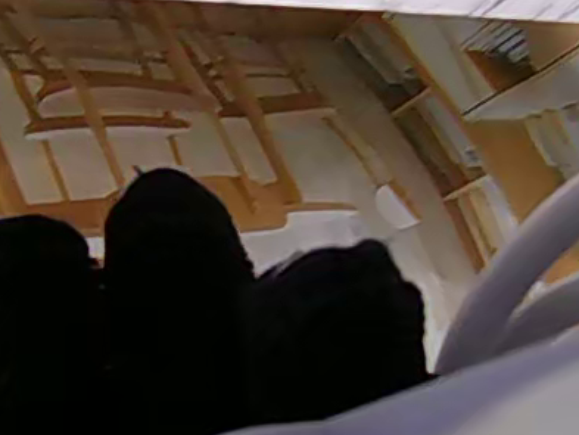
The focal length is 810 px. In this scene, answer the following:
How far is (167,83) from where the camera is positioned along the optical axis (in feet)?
2.419

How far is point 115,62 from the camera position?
71.5 centimetres

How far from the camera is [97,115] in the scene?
26.08 inches

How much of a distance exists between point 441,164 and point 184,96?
311mm

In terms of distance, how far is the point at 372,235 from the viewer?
780 millimetres

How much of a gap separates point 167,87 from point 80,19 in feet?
0.322

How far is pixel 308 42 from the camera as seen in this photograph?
928mm

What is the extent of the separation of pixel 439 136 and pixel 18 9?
475 mm

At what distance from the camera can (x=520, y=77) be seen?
3.766 ft

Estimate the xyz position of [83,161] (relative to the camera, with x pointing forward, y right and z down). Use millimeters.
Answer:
(632, -164, -44)

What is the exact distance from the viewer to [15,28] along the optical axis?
673 millimetres

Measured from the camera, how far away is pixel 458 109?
99.6cm

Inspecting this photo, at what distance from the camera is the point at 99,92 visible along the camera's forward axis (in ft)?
2.222

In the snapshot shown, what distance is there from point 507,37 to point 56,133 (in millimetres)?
759

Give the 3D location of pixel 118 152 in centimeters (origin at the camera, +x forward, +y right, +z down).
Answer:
(65.8, -14.1, -5.2)

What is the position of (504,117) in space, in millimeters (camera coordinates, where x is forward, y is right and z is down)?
(1047, 267, -123)
